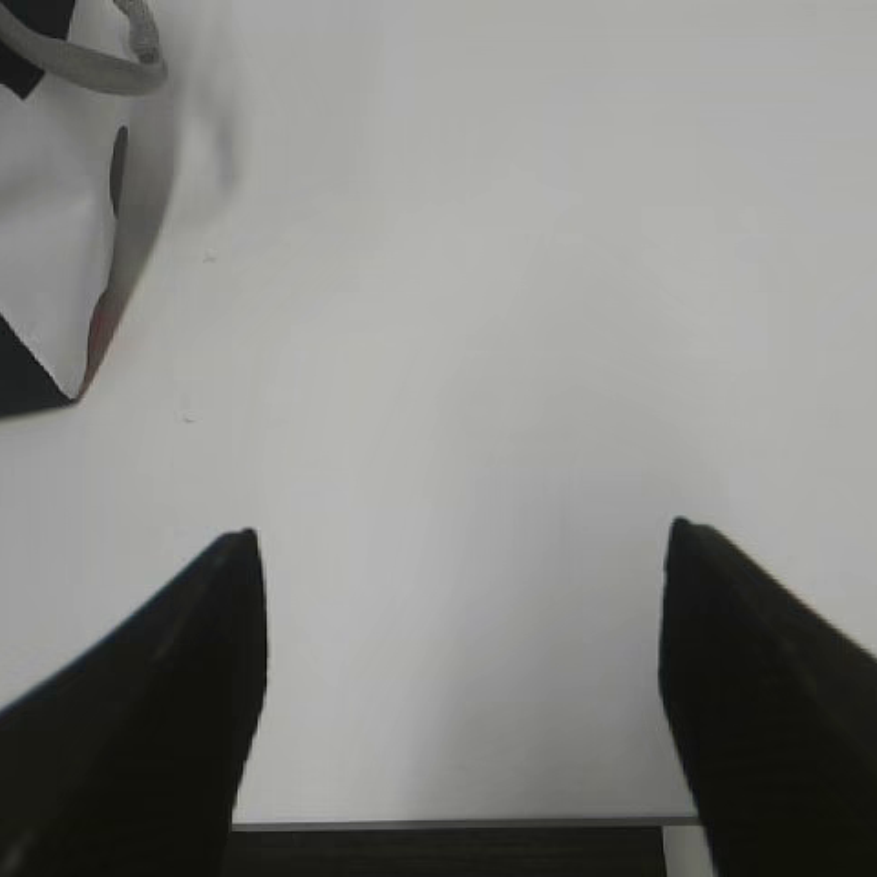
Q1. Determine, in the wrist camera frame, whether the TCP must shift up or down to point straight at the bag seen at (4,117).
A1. Up.

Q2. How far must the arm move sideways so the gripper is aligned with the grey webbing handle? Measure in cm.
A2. 13.8 centimeters left.

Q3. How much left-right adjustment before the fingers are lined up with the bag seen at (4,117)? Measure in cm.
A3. 17.4 centimeters left.

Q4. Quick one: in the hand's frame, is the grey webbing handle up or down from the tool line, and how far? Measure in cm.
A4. 4.4 centimeters up.

